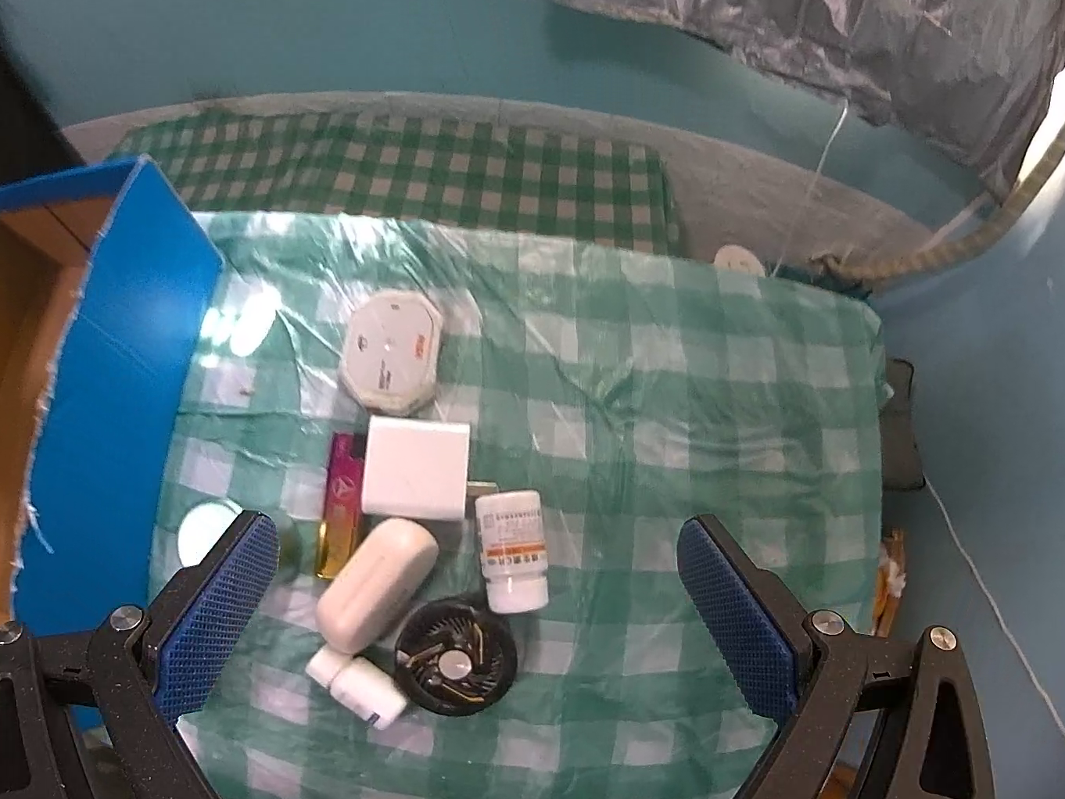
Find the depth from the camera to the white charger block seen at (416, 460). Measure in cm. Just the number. 22.9
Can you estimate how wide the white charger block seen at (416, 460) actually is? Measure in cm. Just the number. 4.9
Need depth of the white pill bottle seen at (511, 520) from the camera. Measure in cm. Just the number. 22.0
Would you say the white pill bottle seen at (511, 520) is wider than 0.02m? yes
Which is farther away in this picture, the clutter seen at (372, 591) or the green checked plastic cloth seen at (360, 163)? green checked plastic cloth
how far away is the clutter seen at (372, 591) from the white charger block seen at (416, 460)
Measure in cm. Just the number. 6.6
